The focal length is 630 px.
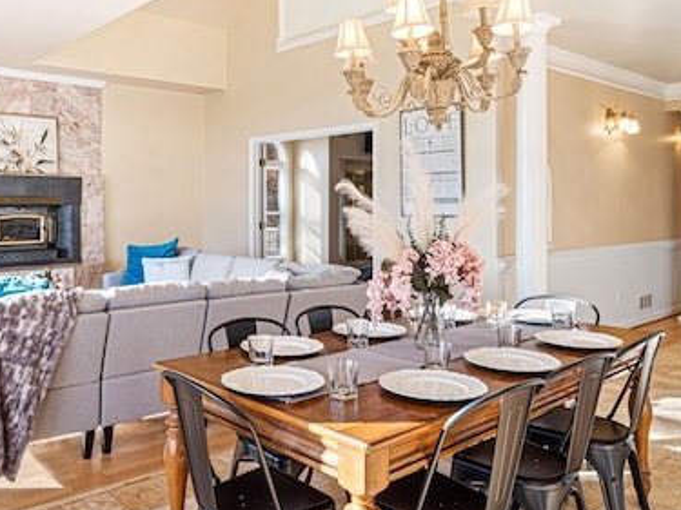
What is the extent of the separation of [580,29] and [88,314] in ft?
13.9

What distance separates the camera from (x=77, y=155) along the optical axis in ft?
22.1

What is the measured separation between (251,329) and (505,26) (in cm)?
174

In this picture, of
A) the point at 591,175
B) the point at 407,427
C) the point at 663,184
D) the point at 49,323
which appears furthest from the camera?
the point at 663,184

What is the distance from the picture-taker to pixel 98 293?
3236 millimetres

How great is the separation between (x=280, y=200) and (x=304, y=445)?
6.55 m

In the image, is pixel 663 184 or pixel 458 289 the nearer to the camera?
pixel 458 289

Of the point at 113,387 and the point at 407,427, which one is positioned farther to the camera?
the point at 113,387

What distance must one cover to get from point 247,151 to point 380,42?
232 cm

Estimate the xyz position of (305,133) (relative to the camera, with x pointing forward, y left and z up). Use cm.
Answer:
(673, 39, 132)

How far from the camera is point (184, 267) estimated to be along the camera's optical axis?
19.9 ft

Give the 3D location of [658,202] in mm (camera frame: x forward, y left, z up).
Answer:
(7576, -3547, 621)

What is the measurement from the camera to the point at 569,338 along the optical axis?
282 cm

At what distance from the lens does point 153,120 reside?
7474 mm

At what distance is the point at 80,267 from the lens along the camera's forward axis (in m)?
6.72

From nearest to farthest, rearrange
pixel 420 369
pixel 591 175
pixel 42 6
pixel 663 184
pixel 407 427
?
pixel 407 427 → pixel 420 369 → pixel 42 6 → pixel 591 175 → pixel 663 184

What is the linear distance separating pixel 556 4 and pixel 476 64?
6.34 feet

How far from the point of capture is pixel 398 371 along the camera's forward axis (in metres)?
2.29

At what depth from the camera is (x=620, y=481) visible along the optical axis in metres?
2.61

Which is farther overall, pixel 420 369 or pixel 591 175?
pixel 591 175

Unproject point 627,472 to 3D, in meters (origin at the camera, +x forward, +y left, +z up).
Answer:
(3.41, -1.40, -1.07)

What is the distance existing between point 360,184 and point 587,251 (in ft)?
13.4

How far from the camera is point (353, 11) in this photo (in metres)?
6.03
